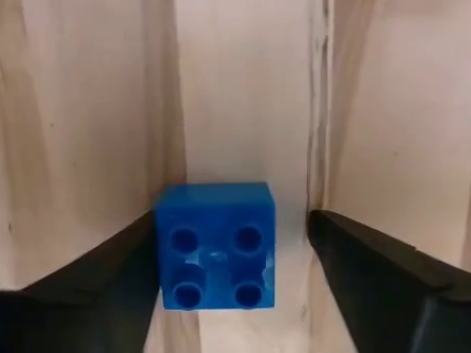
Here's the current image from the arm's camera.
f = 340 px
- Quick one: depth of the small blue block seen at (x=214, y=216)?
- 8.7 cm or so.
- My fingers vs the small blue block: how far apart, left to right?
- Around 1.0 cm left.
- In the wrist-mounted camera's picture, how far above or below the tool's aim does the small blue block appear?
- Go 1.3 cm up.
